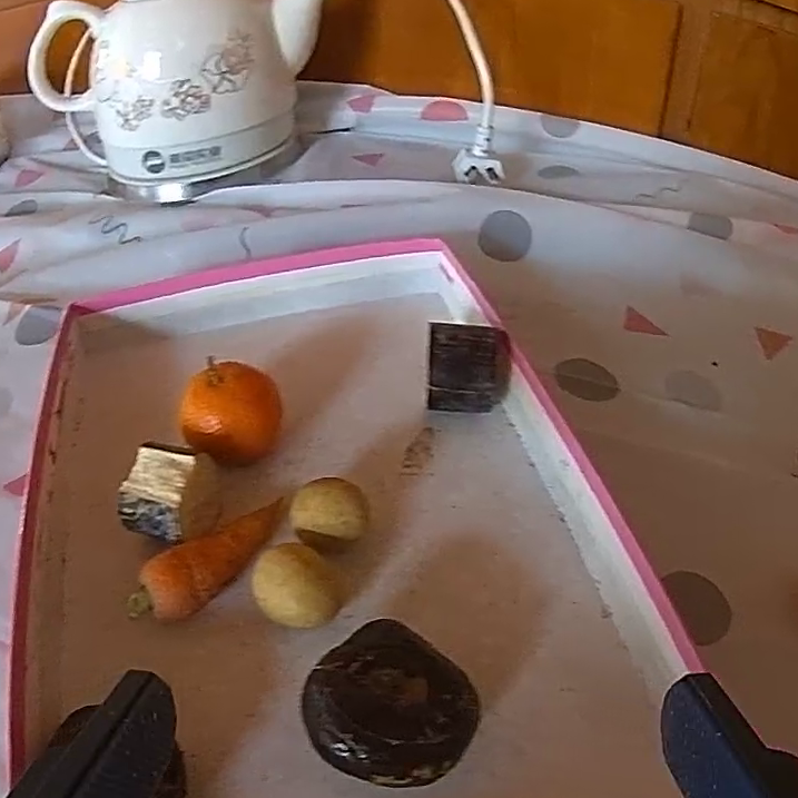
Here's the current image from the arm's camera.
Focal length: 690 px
In this shot, the vertical image direction of the pink-rimmed tray at <578, 479> with respect to the dark round cake is up.
direction to move the carrot to reach the dark cylinder block at <470, 367>, left or right: right
Compared with the dark cylinder block at <470, 367>, the loose plug is, in distance from the camera, farther.
Left/right direction to push the gold-wrapped block at <168, 491> to the loose plug: right.
